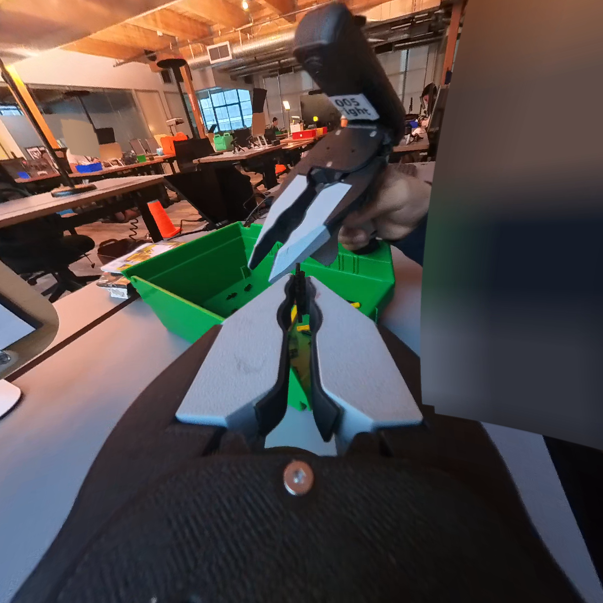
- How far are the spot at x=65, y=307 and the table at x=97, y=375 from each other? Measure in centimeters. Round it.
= 26
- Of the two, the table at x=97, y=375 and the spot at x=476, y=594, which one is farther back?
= table at x=97, y=375
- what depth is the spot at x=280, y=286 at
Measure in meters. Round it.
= 0.12
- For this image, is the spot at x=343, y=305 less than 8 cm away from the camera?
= No.
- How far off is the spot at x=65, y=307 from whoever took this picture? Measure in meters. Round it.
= 0.48
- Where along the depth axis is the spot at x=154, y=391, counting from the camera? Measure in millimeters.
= 71
